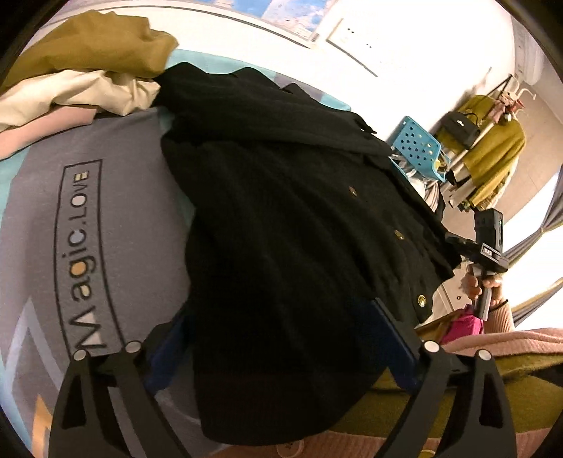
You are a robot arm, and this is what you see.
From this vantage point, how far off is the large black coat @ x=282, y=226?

14.8 centimeters

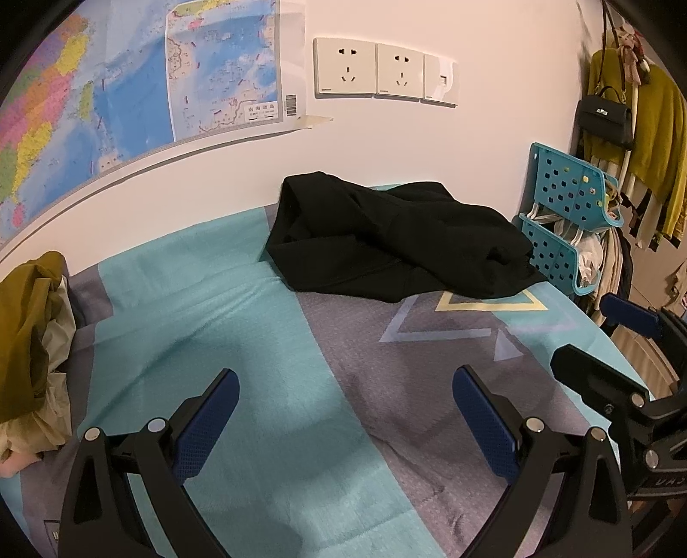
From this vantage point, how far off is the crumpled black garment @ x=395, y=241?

24.3 centimeters

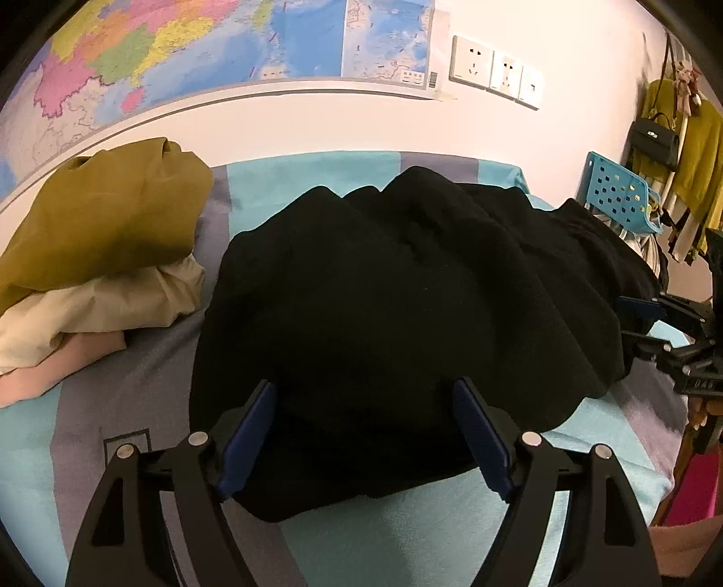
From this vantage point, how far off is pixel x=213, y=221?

26.1 centimeters

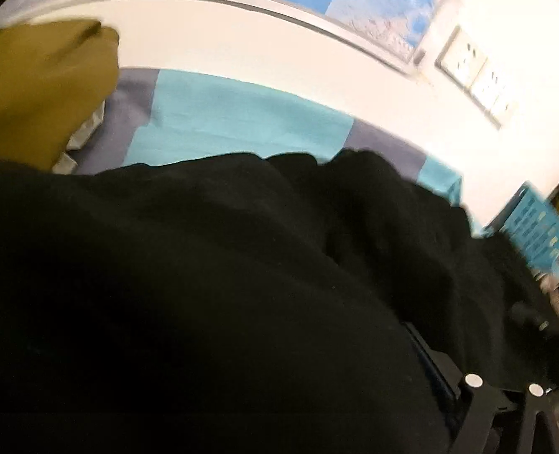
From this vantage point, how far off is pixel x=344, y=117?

30.2 centimeters

